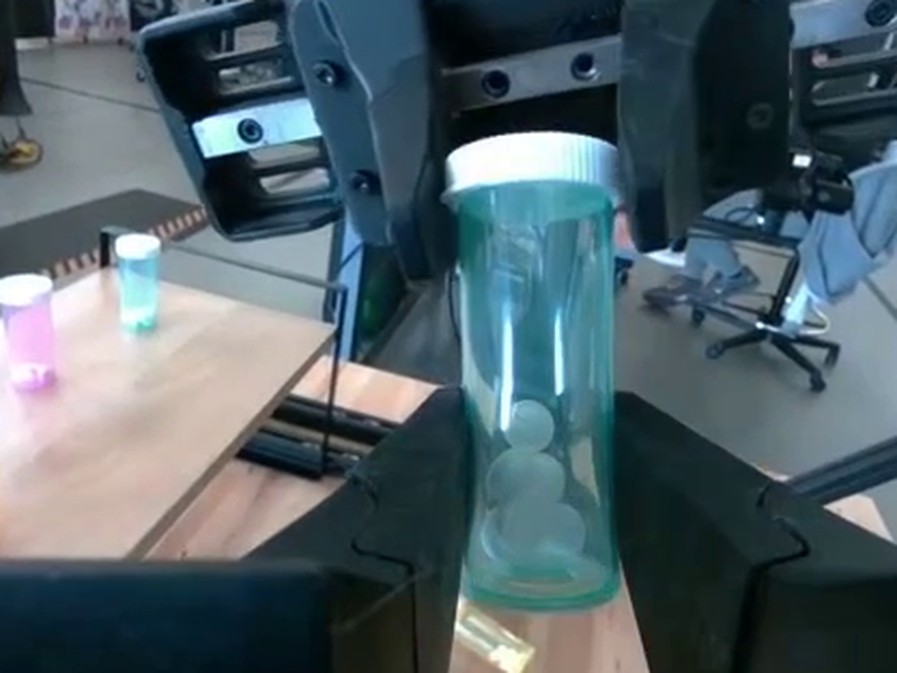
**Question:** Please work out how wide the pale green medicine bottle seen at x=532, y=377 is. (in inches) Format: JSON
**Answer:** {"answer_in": 0.8}

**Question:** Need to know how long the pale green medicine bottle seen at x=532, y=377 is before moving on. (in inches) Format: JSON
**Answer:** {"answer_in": 2.6}

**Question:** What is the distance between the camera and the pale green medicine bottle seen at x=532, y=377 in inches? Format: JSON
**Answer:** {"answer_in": 3.8}

